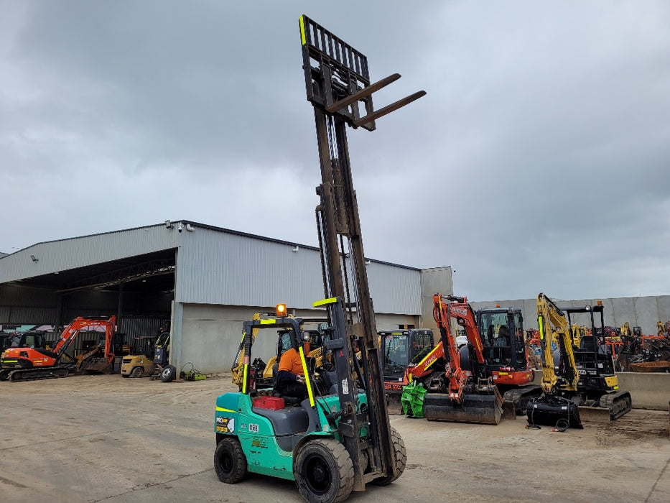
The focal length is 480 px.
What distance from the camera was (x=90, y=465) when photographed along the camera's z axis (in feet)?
26.1

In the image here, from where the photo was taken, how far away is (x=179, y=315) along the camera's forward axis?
2338 centimetres

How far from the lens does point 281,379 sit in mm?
6988

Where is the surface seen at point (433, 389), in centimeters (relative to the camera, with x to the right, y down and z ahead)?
(259, 362, 1270)

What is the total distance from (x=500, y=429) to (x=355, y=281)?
266 inches

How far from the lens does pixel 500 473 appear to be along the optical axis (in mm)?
7113

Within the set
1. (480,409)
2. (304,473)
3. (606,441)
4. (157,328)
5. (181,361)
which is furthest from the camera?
(157,328)

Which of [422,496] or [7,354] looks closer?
[422,496]

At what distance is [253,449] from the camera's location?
21.7 feet

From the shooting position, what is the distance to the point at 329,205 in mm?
6141

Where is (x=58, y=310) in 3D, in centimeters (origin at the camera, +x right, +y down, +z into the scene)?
(-2068, 443, 3612)

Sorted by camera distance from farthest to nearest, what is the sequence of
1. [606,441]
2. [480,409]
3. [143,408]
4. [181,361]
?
1. [181,361]
2. [143,408]
3. [480,409]
4. [606,441]

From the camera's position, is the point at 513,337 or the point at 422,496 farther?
the point at 513,337

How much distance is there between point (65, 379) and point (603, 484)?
983 inches

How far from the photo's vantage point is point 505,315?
44.2 ft

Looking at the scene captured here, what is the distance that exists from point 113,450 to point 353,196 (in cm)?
688

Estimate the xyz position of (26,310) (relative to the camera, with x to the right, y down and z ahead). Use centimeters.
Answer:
(-2206, 423, 3450)

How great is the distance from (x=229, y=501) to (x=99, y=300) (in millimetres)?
37469

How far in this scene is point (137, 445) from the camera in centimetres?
959

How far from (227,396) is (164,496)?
152 centimetres

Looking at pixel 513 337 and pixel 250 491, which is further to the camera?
pixel 513 337

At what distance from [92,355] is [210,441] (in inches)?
830

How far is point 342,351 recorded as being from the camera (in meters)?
5.83
